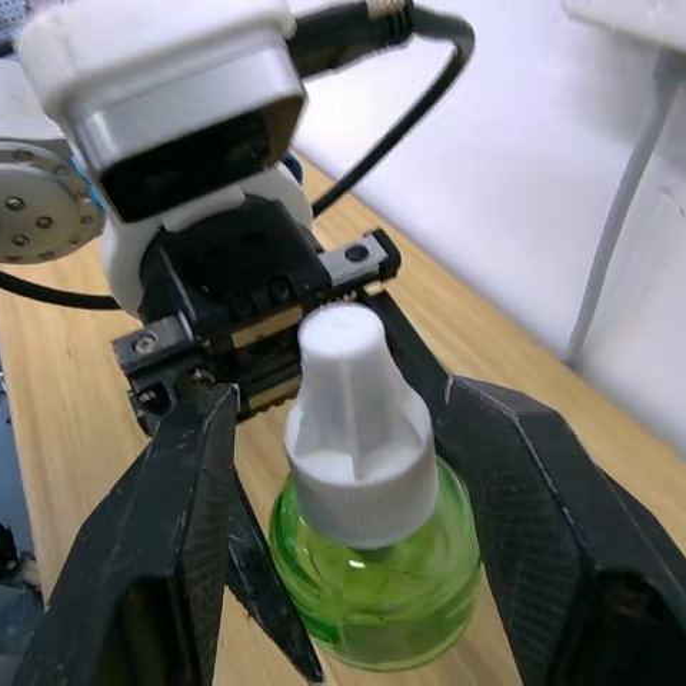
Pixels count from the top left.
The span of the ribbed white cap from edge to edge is 2.5 cm.
